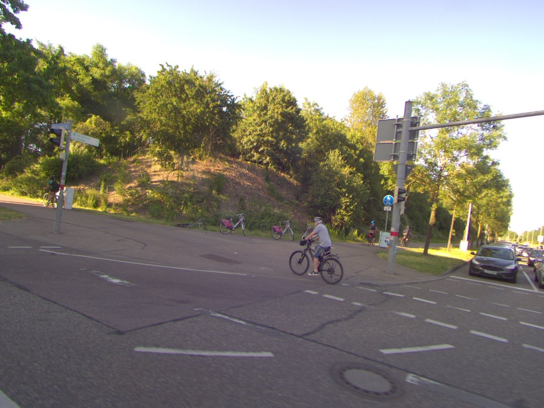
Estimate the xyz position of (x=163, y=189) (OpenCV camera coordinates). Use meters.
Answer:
(-7.31, -0.95, 22.39)

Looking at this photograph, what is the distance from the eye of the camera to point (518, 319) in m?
7.30

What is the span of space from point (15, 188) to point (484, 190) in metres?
29.3

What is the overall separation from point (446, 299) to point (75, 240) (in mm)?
10622

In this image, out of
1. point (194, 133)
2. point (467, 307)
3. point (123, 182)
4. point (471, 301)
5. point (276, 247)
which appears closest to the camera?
point (467, 307)

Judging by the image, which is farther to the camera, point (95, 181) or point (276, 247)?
point (95, 181)

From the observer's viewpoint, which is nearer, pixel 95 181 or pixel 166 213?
pixel 166 213

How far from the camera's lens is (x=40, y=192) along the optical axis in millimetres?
21928

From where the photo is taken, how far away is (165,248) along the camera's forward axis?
1072 centimetres

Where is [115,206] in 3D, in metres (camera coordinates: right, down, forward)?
(-9.95, 0.14, 21.17)

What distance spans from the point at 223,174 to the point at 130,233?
1567 cm

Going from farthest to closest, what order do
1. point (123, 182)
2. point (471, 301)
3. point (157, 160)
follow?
point (157, 160), point (123, 182), point (471, 301)

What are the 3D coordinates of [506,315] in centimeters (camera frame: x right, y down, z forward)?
(528, 242, 757)

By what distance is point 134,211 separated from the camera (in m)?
20.3

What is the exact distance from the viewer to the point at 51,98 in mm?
18142

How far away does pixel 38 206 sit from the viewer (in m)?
18.1

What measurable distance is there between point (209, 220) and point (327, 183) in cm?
1301

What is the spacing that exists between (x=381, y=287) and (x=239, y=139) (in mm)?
29427

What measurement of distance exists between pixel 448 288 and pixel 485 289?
1665 mm

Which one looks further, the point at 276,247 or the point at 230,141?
the point at 230,141

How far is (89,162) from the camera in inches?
1018

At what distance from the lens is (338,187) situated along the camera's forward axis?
2907 centimetres

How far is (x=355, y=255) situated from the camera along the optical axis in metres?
16.7
